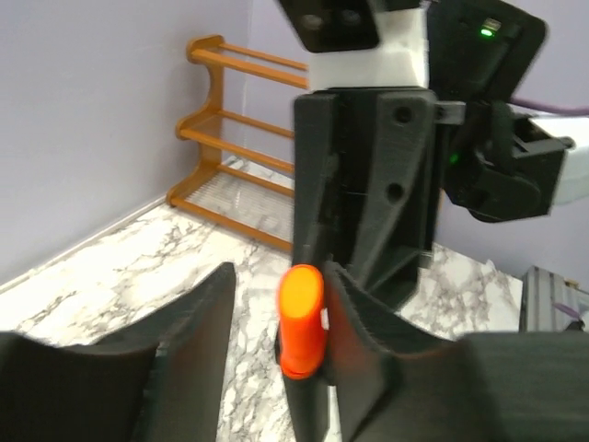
What's the distance between the gripper's fingertips and the bright orange cap @ (304,336)? Answer in a sentence. Answer: The bright orange cap @ (304,336) is 3.1cm away.
